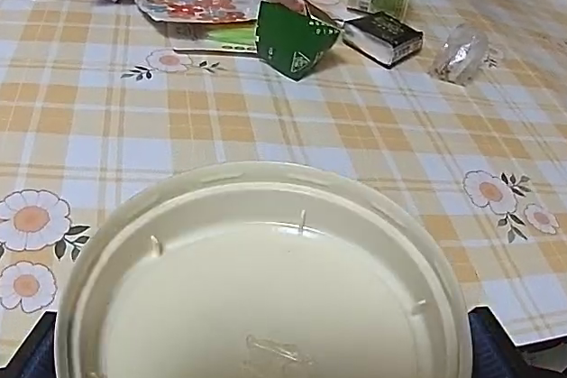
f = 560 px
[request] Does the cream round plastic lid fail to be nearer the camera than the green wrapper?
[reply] No
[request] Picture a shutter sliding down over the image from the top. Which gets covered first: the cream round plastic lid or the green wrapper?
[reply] The green wrapper
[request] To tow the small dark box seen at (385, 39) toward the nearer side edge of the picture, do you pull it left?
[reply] No
